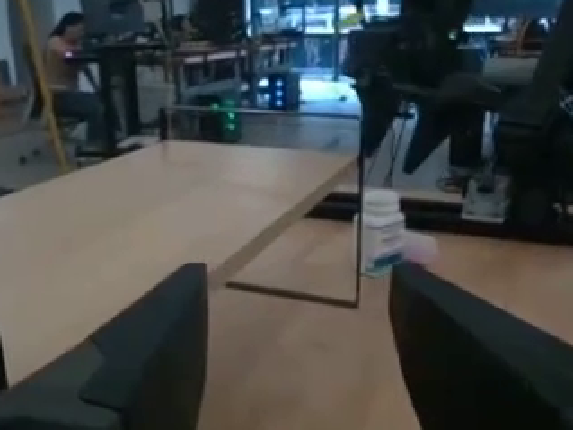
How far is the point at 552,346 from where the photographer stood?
0.245 feet

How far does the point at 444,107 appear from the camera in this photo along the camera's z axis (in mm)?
549

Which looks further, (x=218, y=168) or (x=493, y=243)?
(x=493, y=243)

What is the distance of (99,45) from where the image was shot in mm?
3700

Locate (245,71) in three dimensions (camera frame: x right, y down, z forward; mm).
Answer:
(-302, -1034, 4138)

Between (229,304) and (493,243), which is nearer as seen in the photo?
(229,304)

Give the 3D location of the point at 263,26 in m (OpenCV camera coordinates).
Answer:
(-0.175, -1.378, 4.191)

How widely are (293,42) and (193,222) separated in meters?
3.937

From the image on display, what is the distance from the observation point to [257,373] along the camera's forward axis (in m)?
0.446

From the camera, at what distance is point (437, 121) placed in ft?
1.855

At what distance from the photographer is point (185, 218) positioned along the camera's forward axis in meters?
0.339

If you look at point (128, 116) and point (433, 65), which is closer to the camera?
point (433, 65)

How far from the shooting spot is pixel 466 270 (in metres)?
0.631

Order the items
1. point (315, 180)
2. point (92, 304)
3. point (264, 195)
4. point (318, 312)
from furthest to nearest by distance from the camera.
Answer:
1. point (318, 312)
2. point (315, 180)
3. point (264, 195)
4. point (92, 304)

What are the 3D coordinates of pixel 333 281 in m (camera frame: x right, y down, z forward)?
(0.047, 0.067, 0.605)

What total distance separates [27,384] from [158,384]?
0.015m

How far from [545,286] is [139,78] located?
387.1 centimetres

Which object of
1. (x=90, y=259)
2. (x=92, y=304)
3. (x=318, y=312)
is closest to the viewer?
(x=92, y=304)

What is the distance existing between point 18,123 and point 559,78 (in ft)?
17.738

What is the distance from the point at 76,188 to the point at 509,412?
0.382m

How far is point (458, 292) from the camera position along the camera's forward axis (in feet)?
0.306

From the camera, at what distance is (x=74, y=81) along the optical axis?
388.2 cm

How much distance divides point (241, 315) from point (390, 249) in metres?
0.181
